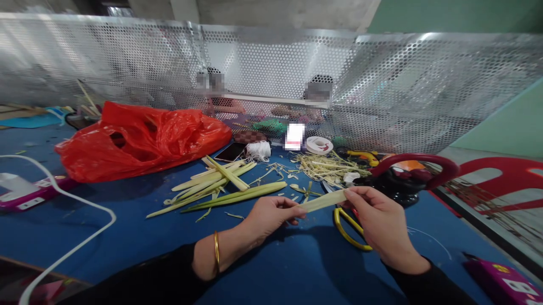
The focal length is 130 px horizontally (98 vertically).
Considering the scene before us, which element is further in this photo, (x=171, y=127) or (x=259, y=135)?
(x=259, y=135)

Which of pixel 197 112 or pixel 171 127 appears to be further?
pixel 197 112

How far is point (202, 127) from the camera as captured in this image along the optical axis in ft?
1.431

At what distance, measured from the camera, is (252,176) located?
0.414m

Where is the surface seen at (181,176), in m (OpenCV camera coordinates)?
(-0.259, 0.094, 0.392)

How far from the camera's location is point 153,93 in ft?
1.889

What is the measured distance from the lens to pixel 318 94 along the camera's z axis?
0.482 m

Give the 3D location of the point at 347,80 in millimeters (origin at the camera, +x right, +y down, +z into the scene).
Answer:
(262, -316, 435)

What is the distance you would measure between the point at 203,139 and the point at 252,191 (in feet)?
0.896

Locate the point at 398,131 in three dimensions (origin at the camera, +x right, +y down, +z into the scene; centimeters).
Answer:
(48.9, -10.7, 49.5)

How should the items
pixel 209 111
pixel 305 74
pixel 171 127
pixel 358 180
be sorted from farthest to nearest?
pixel 209 111, pixel 305 74, pixel 358 180, pixel 171 127

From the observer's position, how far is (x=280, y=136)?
0.654 meters

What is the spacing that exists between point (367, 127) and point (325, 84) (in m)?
0.272

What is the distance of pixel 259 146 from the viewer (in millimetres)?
479

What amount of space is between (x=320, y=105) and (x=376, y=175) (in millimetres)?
371

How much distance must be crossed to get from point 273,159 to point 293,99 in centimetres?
32.0

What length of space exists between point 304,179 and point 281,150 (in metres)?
0.216

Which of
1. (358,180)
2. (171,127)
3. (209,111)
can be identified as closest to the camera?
(171,127)

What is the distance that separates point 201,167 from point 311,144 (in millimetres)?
428

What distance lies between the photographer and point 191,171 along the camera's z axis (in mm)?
412

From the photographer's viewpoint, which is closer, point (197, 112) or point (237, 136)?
point (197, 112)

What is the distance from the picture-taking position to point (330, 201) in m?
0.250

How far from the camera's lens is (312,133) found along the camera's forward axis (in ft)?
1.960
